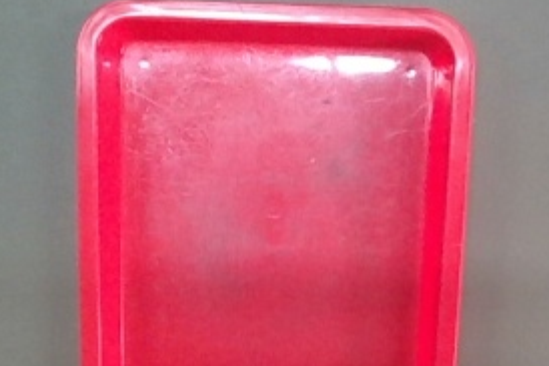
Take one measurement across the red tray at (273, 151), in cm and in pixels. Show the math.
Actual size: about 26.3 cm
Edges: (79, 234), (462, 247)
Apparent size = sqrt((462 - 79)^2 + (247 - 234)^2) = 383 px
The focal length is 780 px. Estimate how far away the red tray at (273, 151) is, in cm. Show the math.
Distance from the camera = focal length * actual size / apparent size = 780 * 26.3 / 383 = 53.6 cm
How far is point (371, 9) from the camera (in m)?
0.52
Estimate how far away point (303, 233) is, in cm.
56.0
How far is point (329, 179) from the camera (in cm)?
55.4
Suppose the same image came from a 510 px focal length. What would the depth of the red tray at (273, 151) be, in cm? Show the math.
Distance from the camera = focal length * actual size / apparent size = 510 * 26.3 / 383 = 35.0 cm
